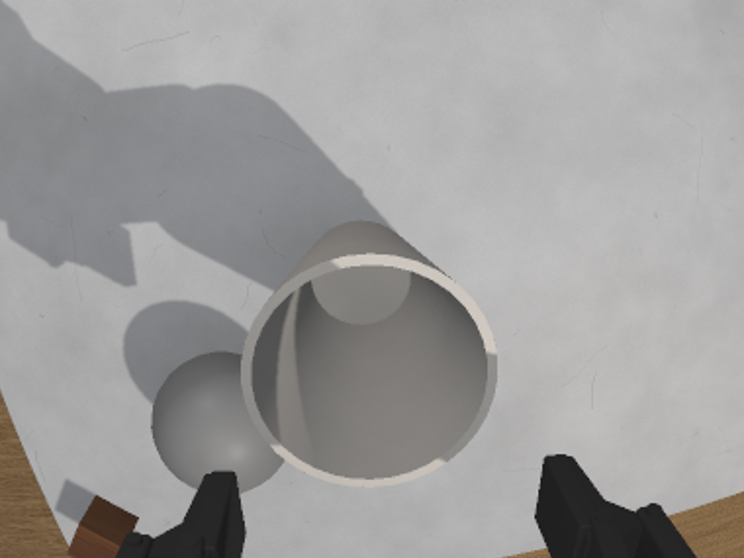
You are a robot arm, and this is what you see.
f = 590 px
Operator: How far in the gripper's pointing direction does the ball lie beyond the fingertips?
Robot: 5.7 cm
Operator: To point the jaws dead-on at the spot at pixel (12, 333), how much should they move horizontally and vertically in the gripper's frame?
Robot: left 19.0 cm and up 0.4 cm
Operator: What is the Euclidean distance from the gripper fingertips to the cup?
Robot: 7.9 cm
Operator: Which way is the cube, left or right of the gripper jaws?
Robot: left
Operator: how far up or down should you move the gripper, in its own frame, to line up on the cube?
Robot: down 10.1 cm
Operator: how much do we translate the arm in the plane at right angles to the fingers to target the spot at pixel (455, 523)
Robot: right 4.7 cm and down 11.1 cm
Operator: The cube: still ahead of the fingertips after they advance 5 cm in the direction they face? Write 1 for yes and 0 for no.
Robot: 1
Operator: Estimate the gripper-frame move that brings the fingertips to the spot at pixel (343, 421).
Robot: left 1.4 cm, up 0.7 cm and forward 3.4 cm
